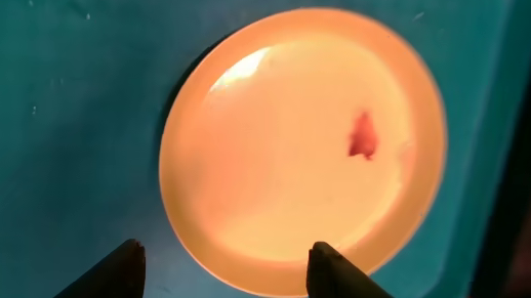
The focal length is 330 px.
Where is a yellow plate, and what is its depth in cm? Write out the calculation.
Location: (301, 154)
Opposite edges: (163, 200), (440, 101)
Apparent size = √((440 − 163)² + (200 − 101)²) = 294 px
Physical size ≈ 20.0 cm
Distance = focal length × physical size / apparent size = 330 × 20.0 / 294 = 22.4 cm
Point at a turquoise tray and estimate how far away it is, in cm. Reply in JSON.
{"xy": [53, 41], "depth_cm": 19.3}
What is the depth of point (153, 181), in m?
0.218
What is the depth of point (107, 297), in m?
0.067
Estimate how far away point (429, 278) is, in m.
0.272
